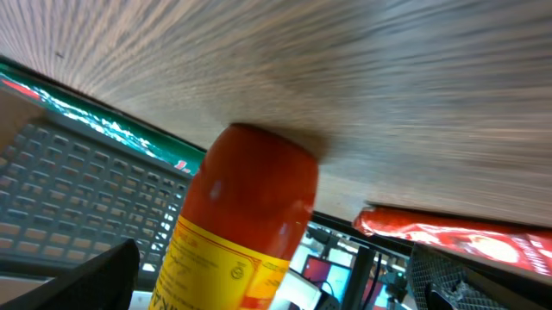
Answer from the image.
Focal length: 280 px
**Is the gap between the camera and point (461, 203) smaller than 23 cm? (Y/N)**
Y.

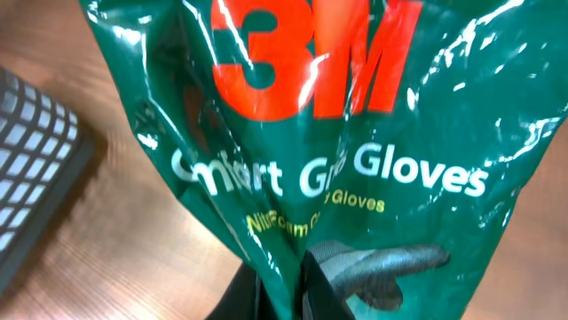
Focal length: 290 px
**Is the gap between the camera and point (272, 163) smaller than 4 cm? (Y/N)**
N.

